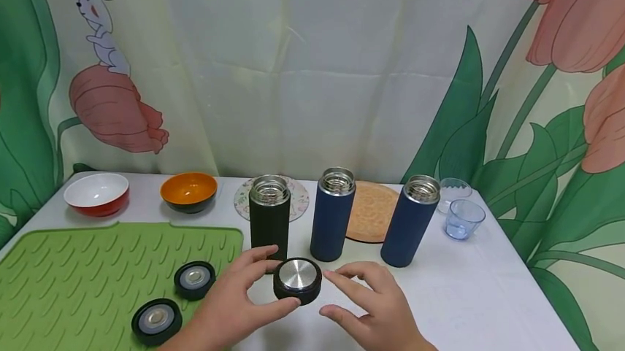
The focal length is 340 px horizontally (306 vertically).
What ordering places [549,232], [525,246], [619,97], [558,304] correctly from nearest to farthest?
[619,97], [558,304], [549,232], [525,246]

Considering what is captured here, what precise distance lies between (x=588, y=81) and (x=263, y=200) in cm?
70.7

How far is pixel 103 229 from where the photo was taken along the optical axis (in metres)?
0.700

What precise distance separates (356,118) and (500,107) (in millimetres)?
337

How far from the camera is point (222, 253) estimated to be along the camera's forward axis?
0.667 metres

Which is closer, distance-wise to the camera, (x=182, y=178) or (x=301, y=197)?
(x=182, y=178)

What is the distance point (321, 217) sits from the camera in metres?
0.610

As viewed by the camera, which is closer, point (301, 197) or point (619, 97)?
point (619, 97)

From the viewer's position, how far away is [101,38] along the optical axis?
2.114 feet

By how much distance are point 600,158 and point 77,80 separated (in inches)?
39.45

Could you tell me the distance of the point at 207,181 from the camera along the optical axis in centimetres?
76.0

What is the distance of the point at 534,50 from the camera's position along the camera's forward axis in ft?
2.292

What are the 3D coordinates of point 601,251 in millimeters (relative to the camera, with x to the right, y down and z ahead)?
(488, 142, 558)

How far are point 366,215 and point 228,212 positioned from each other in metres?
0.307

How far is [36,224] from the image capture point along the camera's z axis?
70.2 centimetres

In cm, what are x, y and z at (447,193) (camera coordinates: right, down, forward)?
(32.1, 4.7, 79.8)

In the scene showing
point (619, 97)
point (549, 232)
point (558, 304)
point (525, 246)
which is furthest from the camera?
point (525, 246)

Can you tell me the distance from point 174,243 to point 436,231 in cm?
54.6

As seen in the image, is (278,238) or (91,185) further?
(91,185)

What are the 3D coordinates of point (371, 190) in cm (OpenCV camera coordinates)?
(15.1, 4.1, 86.2)

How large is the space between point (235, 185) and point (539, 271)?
699 mm

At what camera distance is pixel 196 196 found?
0.758 metres

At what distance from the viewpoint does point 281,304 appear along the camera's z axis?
1.389 feet
